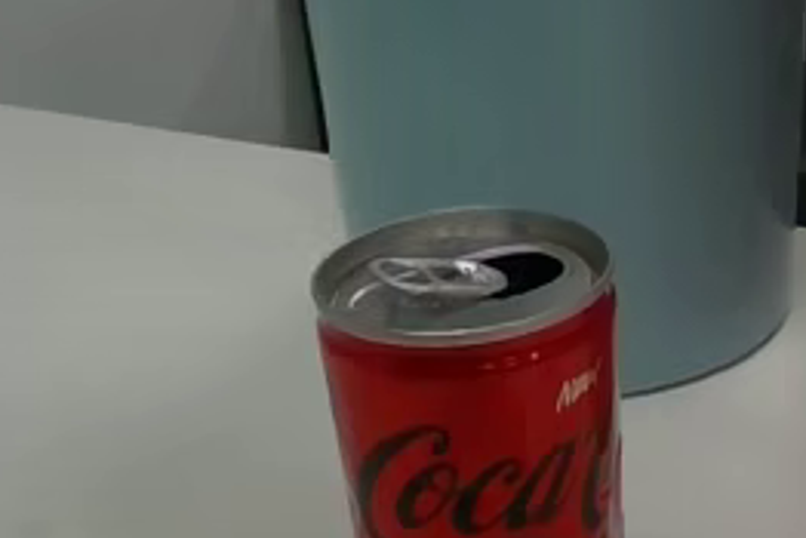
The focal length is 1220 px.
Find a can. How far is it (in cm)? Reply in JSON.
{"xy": [475, 395], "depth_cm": 19.2}
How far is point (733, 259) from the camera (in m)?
0.356
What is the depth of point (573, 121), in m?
0.320
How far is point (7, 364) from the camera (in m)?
0.423
